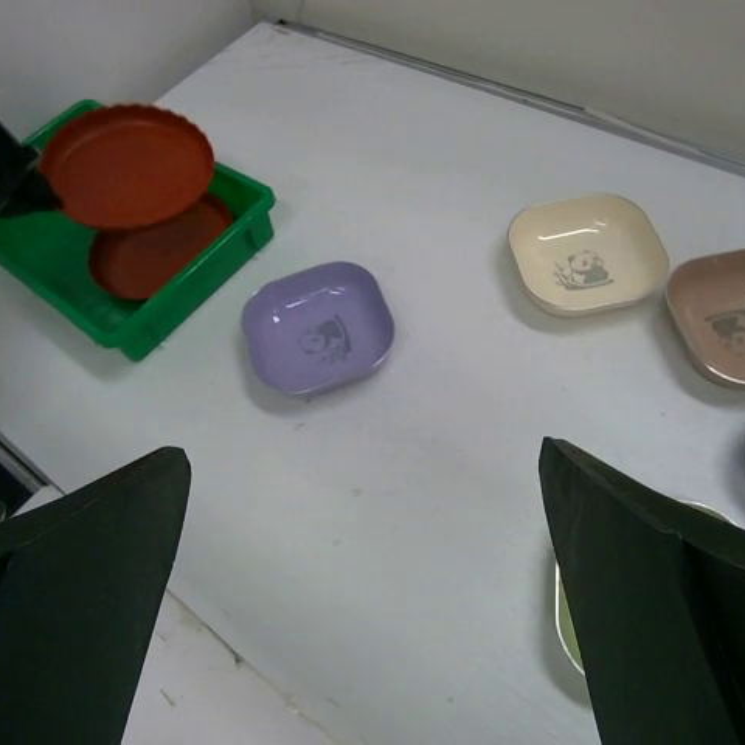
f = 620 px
Operator: On the image's horizontal axis, does the green plastic bin near (42, 249) fall left or right of the cream plate near (590, 255)?
Robot: left
Operator: Which way, left or right, should the green plastic bin near (42, 249) be dragged across the image to reach the lavender plate near (317, 325)?
Robot: right
Operator: Is the cream plate near (590, 255) narrow enough for the jaws at an opening of 30 cm? Write 1 for yes and 0 for no.
Robot: 1
Operator: With the gripper camera view in mind, would the lavender plate near (317, 325) be narrower than 6 cm? Write 1 for yes and 0 for no.
Robot: 0
